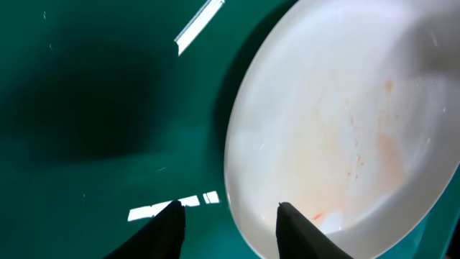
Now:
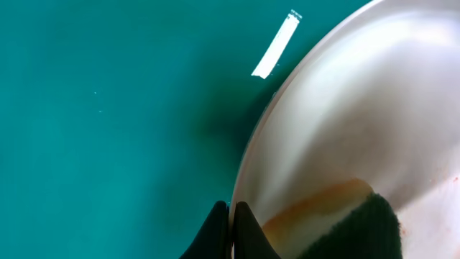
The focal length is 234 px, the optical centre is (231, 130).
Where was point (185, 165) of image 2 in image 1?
[177, 135]
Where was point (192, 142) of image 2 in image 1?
[191, 108]
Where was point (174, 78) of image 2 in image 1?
[182, 21]
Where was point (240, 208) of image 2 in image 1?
on the gripper
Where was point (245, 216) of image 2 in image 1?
on the gripper
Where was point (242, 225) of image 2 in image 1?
on the gripper
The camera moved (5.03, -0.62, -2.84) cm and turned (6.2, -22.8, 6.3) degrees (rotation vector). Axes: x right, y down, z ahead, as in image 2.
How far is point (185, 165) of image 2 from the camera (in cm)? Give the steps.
Same point in image 1: (177, 135)
Lens distortion: small
Without the rotation = (177, 135) rotated by (-6.2, 22.8, -6.3) degrees = (274, 161)
Parallax in x = 274 − 185 = 89 px
Pixels from centre = 274 − 231 = 43 px
Depth = (focal length × move right − pixels from centre × move ahead) / parallax = (234 × 5.03 − 43 × (-2.84)) / 89 = (1177.02 − (-122.12)) / 89 = 1299.14 / 89 = 14.6 cm
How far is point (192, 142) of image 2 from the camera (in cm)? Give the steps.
Same point in image 1: (191, 108)
Lens distortion: small
Without the rotation = (191, 108) rotated by (-6.2, 22.8, -6.3) degrees = (285, 133)
Parallax in x = 285 − 192 = 93 px
Pixels from centre = 285 − 231 = 54 px
Depth = (focal length × move right − pixels from centre × move ahead) / parallax = (234 × 5.03 − 54 × (-2.84)) / 93 = (1177.02 − (-153.36)) / 93 = 1330.38 / 93 = 14.3 cm
